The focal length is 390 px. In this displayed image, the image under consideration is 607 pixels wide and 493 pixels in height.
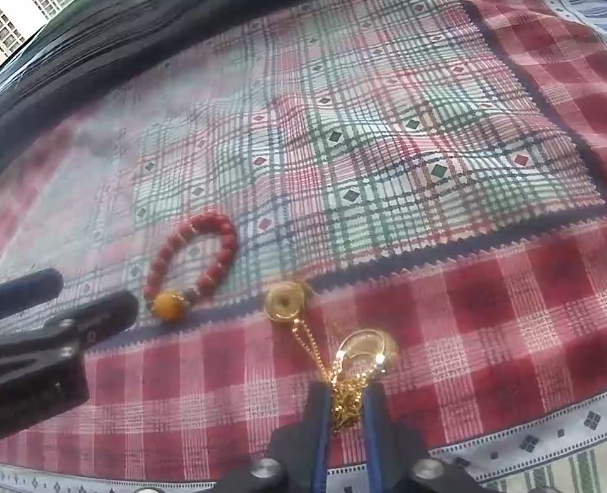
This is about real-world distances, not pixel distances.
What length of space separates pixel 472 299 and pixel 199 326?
0.482ft

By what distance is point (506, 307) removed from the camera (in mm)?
159

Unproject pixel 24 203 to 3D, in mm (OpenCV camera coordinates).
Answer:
(-352, -65, 393)

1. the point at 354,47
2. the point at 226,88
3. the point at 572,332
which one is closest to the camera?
the point at 572,332

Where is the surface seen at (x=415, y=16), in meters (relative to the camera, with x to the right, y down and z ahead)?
(0.095, -0.215, 0.300)

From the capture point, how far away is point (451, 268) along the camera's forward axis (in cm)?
17.8

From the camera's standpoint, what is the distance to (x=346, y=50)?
30.4 centimetres

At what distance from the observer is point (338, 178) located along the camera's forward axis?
23.0 centimetres

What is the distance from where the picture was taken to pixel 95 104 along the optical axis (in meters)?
0.406

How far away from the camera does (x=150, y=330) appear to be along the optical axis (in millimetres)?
225

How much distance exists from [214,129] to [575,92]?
0.275 meters

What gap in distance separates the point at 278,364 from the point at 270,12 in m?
0.359

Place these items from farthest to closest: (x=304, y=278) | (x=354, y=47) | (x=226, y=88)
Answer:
1. (x=226, y=88)
2. (x=354, y=47)
3. (x=304, y=278)

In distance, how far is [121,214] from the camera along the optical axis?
292mm

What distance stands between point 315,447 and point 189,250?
0.186 meters

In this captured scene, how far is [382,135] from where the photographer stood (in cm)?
23.1

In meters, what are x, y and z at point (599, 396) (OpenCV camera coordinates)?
(0.130, 0.063, 0.123)

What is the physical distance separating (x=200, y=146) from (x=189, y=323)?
15.0cm

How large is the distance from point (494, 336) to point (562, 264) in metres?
0.053

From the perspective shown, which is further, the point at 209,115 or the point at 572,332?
the point at 209,115

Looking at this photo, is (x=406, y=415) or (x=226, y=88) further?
(x=226, y=88)

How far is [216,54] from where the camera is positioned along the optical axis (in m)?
0.361

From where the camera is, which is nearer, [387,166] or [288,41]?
[387,166]
